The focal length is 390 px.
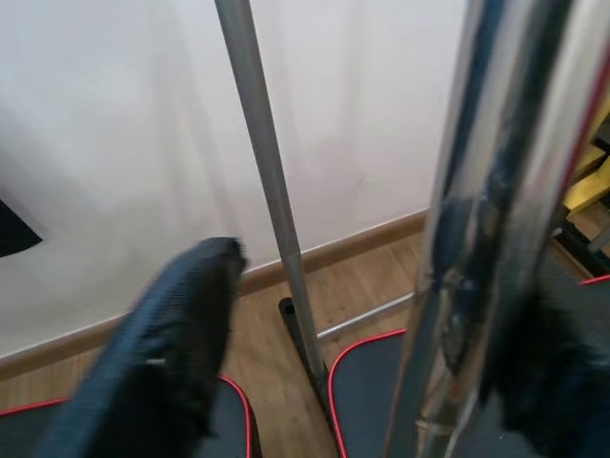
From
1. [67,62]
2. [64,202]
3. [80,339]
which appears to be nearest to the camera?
[67,62]

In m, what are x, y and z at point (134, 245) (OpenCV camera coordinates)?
(-0.242, 0.028, 0.534)

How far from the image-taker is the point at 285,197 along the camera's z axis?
0.334m

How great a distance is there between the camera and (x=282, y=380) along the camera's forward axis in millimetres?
715

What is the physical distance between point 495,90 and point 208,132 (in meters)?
0.427

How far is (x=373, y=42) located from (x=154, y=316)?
0.441 m

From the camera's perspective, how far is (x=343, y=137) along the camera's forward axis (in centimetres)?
52.9

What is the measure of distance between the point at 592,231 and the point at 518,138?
1.028 metres

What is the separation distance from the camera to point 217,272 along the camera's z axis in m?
0.081

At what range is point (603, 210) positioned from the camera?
2.975ft

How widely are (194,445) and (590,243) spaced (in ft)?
3.260

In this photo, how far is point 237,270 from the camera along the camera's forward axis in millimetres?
93

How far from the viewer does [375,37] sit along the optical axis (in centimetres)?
42.8

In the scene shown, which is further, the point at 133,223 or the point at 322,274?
the point at 322,274

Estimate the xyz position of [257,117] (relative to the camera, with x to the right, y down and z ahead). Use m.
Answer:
(-0.034, -0.075, 0.265)

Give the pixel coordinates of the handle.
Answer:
(477,239)

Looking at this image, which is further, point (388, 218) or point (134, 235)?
point (388, 218)

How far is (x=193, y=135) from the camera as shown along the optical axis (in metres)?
0.439
